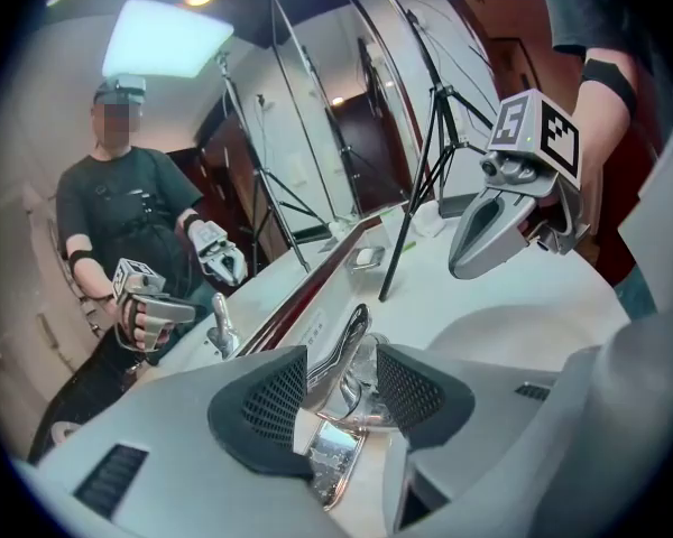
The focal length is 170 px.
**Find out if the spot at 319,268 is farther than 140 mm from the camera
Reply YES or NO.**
YES

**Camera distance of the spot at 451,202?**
I'd estimate 59.0 cm.

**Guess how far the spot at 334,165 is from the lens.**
72.7 cm.

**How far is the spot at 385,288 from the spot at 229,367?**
Somewhere around 33.1 cm.

